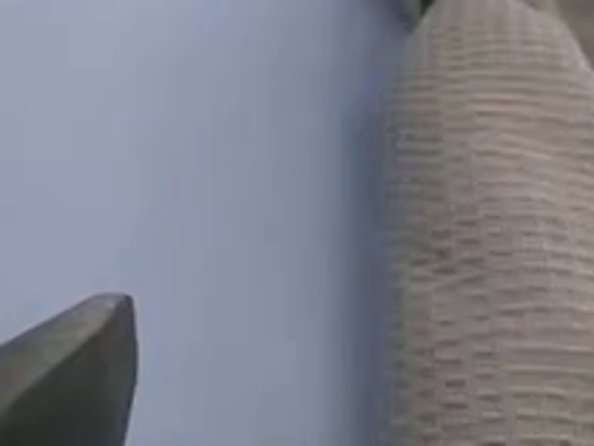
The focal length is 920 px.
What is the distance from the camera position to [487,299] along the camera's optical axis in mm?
145

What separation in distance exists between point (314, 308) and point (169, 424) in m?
0.034

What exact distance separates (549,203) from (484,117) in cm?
2.3

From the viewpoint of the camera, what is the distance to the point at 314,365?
0.143 meters

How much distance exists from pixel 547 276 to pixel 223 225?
0.054m

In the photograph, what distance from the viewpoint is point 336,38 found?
0.696ft

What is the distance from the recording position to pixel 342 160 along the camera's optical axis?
18.1 centimetres

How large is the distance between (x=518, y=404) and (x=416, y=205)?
0.142 ft

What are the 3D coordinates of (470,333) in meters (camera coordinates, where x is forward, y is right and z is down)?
(0.141, 0.027, 0.017)

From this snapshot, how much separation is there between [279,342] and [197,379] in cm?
1.6

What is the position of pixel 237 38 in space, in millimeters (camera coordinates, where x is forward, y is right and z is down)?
(198, -13, -40)

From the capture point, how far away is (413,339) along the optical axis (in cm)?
14.4

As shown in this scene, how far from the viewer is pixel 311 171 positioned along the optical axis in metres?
0.175

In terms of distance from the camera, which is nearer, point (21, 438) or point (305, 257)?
point (21, 438)

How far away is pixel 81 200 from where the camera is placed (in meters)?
0.151

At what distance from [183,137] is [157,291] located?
0.123 feet

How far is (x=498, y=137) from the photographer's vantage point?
16.9 cm

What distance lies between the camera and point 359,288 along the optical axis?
0.158 m

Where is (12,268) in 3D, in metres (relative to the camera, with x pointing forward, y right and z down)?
(0.137, -0.041, 0.006)

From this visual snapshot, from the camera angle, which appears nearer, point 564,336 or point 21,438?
point 21,438
